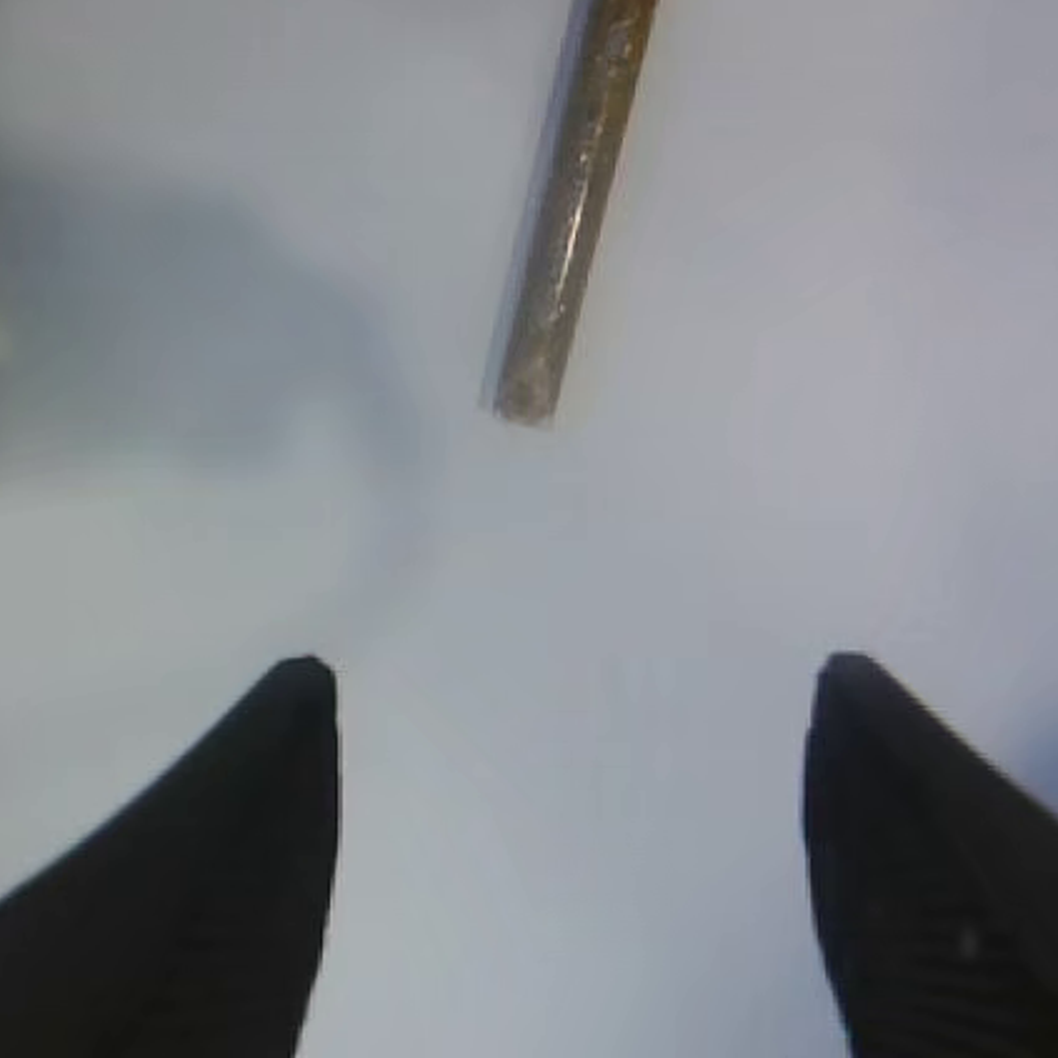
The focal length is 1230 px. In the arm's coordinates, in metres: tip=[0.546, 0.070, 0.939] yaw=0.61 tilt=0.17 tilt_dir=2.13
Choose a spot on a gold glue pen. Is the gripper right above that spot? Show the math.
Gold glue pen: pixel (624, 8)
Spot straight below the gripper: (555, 414)
Error right in the image: about 0.014 m
Error up in the image: about 0.088 m
Image right, in the arm's axes = (cos(yaw), sin(yaw)) = (cos(0.61), sin(0.61)) = (0.820, 0.573)
Image up, in the arm's axes = (-sin(yaw), cos(yaw)) = (-0.573, 0.820)
Move = error right * image right + error up * image up = 0.014 * (0.820, 0.573) + 0.088 * (-0.573, 0.820) = (-0.039, 0.080) m
New position = tip + move = (0.546, 0.070) + (-0.039, 0.080) = (0.507, 0.150) m
Distance to move = sqrt((-0.039)^2 + 0.080^2) = 0.089 m
Lined up (within 0.02 m)? 0.089 >= 0.02, so no
